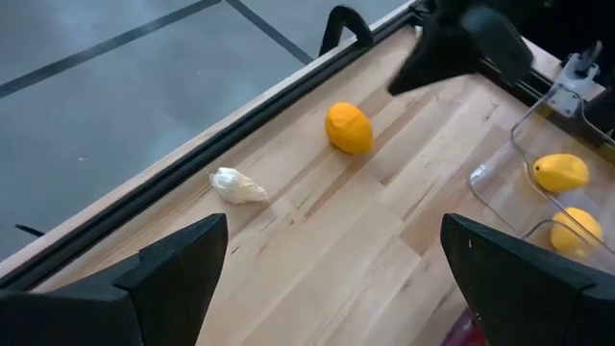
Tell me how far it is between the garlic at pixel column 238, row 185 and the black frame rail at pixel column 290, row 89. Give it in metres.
Roughly 0.180 metres

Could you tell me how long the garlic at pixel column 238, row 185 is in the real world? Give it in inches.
Roughly 2.3 inches

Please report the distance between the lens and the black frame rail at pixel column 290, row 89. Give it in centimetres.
Roughly 46.0 centimetres

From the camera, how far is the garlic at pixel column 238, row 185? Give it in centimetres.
Roughly 35.9 centimetres

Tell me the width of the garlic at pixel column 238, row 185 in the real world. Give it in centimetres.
Roughly 3.5 centimetres

